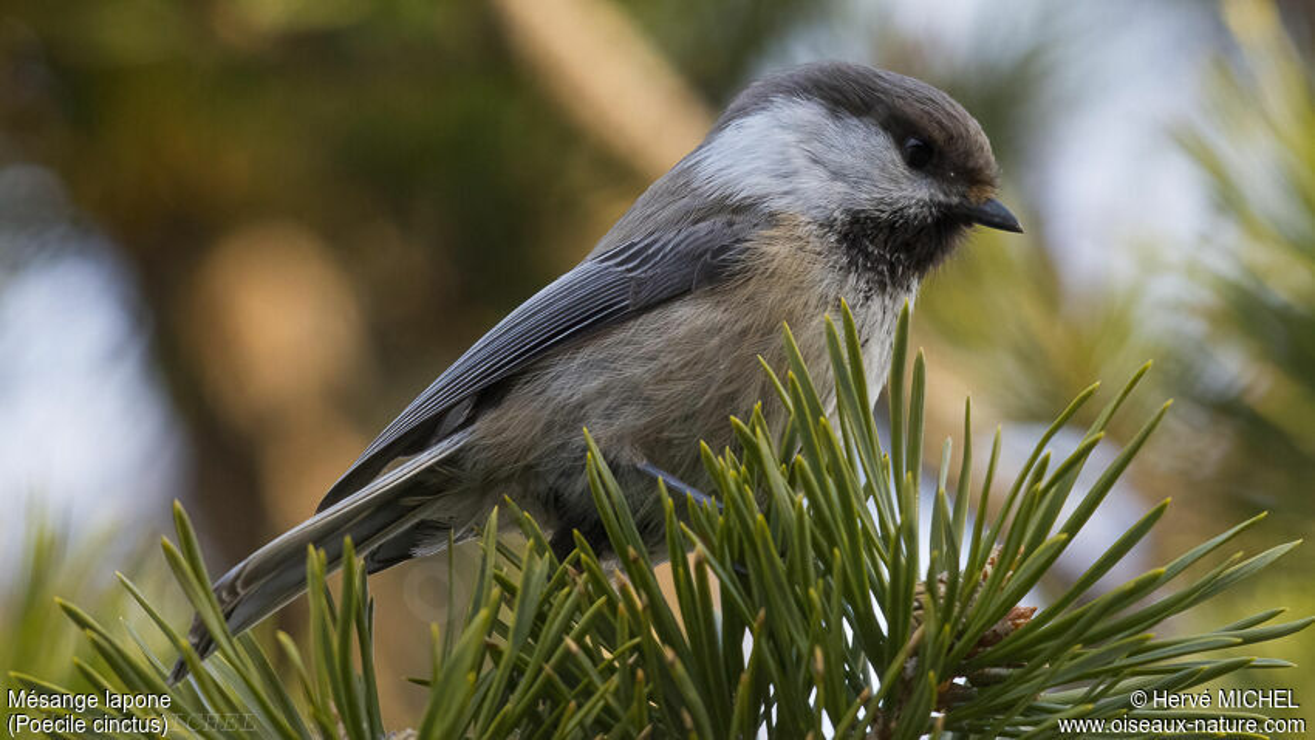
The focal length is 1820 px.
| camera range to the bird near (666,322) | 9.2 in |
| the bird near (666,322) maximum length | 4.9 in |
